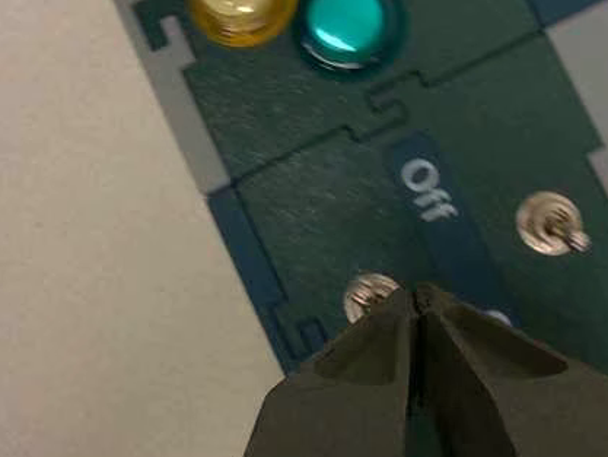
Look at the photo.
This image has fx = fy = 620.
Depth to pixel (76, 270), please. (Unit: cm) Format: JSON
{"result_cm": 19.5}
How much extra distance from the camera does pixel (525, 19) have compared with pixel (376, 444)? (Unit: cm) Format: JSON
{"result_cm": 9.6}
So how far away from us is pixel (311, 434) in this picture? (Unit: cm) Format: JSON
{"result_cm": 7.5}
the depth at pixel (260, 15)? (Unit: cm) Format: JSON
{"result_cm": 17.6}
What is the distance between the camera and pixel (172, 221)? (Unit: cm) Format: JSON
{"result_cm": 18.9}
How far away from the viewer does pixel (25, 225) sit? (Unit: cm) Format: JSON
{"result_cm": 19.9}
